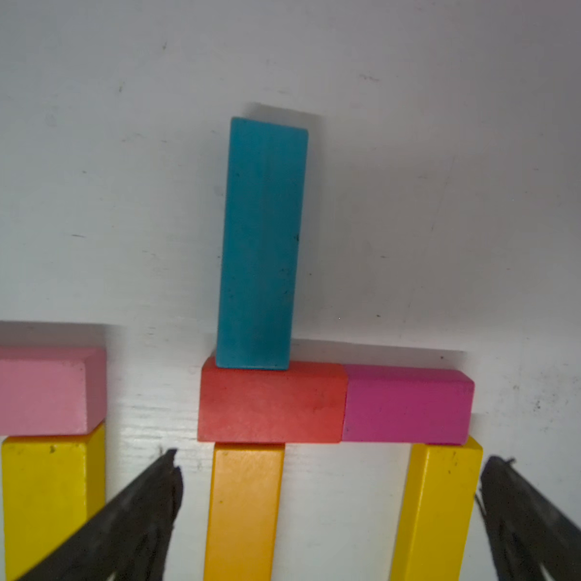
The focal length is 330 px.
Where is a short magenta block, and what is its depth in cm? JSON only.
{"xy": [406, 405], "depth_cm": 14.4}
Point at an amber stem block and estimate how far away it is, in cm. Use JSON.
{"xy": [242, 508], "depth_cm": 13.8}
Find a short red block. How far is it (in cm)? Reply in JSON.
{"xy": [259, 396], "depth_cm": 13.3}
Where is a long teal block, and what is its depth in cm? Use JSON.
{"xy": [260, 241], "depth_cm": 12.5}
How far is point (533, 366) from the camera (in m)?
0.168
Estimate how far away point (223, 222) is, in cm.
13.6
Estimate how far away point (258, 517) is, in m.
0.139
